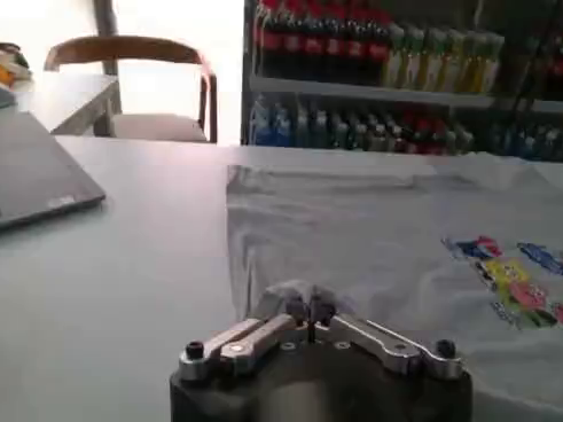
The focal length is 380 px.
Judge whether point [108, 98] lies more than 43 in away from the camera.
no

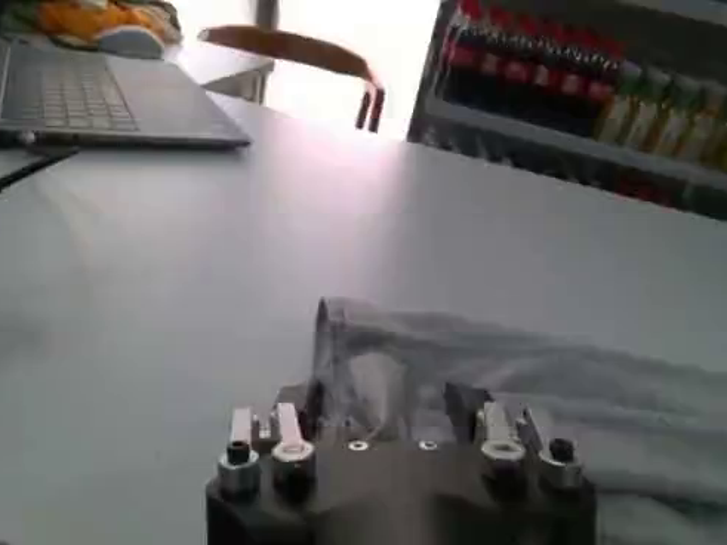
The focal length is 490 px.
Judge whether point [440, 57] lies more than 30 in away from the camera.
yes

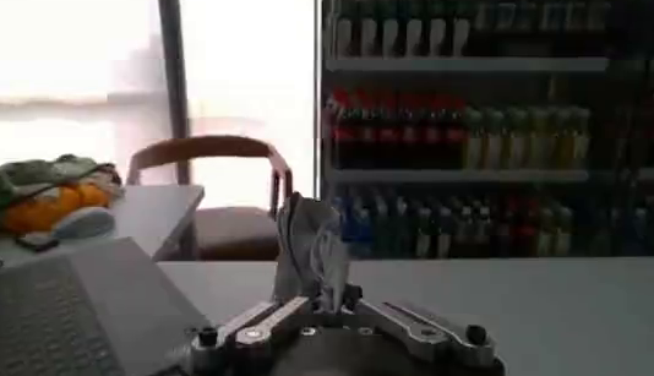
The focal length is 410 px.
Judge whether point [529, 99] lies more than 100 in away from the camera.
no

